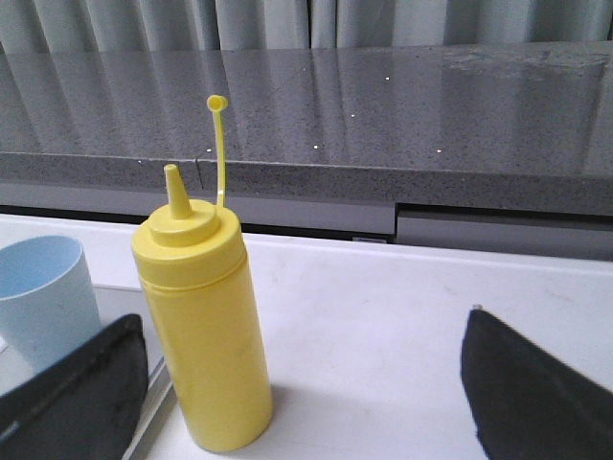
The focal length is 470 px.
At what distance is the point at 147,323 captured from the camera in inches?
15.45

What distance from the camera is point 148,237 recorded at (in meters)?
0.26

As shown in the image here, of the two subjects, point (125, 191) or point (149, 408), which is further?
point (125, 191)

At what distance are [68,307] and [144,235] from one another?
10.6 centimetres

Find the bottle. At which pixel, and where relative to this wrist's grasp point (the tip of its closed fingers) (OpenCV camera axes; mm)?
[206,327], offset (-58, 29, 151)

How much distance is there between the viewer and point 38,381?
0.275ft

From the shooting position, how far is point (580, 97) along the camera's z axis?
2.060 feet

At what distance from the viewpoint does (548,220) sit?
0.49 m

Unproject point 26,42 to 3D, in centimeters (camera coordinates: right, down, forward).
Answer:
(-73.8, -46.9, 126.6)

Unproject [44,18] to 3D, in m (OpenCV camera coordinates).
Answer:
(-0.651, -0.503, 1.196)

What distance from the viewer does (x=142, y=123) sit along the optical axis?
679 millimetres

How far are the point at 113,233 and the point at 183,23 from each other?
2.399 ft

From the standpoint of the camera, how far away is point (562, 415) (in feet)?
0.25

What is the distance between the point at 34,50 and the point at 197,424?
1310 mm

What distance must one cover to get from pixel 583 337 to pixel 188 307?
12.86 inches

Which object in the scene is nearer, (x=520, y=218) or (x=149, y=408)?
(x=149, y=408)

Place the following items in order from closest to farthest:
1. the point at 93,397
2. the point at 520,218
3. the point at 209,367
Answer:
1. the point at 93,397
2. the point at 209,367
3. the point at 520,218

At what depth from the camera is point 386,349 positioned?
1.304 feet
